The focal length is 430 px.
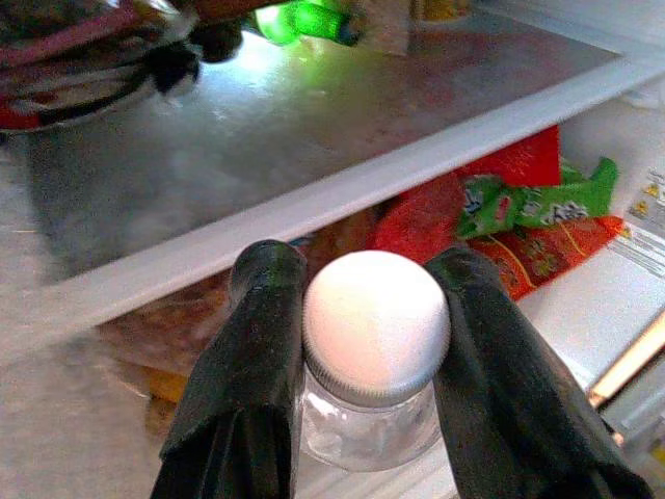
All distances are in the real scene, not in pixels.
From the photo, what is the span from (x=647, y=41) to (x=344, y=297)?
1.579ft

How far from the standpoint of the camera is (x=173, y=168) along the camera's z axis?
0.32m

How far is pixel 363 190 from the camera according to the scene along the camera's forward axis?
0.925 ft

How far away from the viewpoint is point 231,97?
38.9 cm

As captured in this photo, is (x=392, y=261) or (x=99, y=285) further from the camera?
(x=99, y=285)

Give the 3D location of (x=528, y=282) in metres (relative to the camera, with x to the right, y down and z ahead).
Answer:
(0.213, 0.038, 0.476)

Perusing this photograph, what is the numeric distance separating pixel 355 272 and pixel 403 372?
0.02 meters

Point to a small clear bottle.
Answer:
[374, 364]

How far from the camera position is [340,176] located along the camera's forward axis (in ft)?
0.97

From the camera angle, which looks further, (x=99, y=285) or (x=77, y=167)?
(x=77, y=167)

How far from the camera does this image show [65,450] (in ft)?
0.57

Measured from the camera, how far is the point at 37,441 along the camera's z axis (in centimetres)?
16.1

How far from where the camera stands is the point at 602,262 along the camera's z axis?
548mm

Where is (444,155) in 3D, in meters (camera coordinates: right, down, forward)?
(0.076, -0.066, 0.305)

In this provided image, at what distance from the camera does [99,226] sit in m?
0.27

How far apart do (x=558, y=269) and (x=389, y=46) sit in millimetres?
310

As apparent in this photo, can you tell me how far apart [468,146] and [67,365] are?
27.7cm

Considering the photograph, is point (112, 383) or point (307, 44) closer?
point (112, 383)
